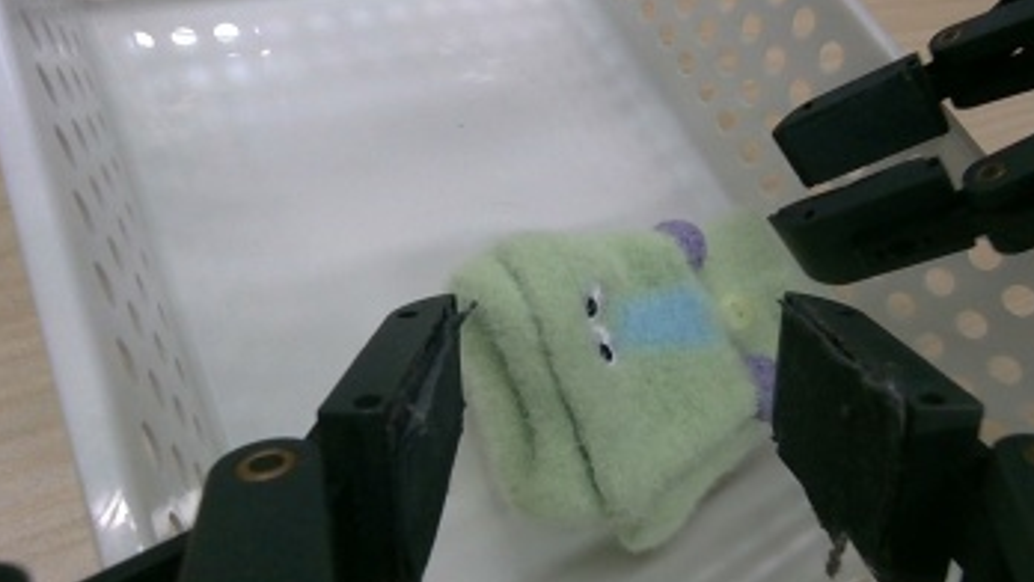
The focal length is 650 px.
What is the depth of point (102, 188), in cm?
14.3
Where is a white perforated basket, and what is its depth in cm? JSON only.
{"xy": [295, 111], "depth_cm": 21.8}
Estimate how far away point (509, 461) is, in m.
0.146
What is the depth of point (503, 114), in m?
0.243
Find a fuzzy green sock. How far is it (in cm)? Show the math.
Position in the image: (619, 331)
Edge pixels: (620, 236), (646, 547)
Apparent span = √((646 - 620)² + (547 - 236)²) = 312 px
Actual span ≈ 8.0 cm
Distance = focal length × actual span / apparent span = 650 × 8.0 / 312 = 16.7 cm
